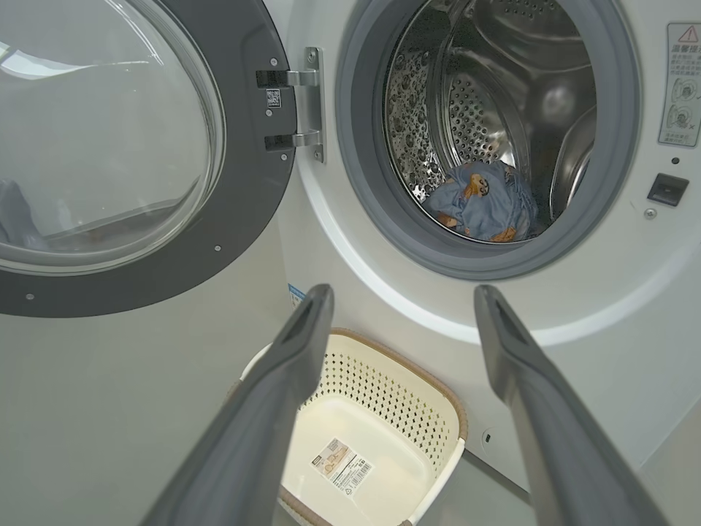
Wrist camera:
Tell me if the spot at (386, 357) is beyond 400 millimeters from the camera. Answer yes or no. yes
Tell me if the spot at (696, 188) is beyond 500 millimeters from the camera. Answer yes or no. no
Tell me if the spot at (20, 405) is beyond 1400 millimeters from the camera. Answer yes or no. no
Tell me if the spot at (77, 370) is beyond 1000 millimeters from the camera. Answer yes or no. no
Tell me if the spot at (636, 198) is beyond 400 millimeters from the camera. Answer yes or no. no
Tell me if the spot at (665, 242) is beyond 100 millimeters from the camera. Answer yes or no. yes
